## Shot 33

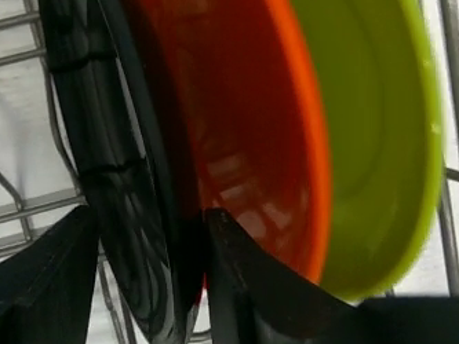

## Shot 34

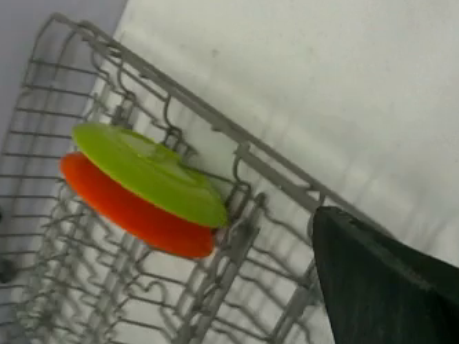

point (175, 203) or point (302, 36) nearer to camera That's point (175, 203).
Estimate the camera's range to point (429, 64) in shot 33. Depth: 12.3 centimeters.
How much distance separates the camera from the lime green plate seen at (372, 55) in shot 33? Somewhere near 13.7 centimeters.
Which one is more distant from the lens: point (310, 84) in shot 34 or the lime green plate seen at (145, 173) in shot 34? I think point (310, 84) in shot 34.
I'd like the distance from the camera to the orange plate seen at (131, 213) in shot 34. 38.3 centimeters or so.
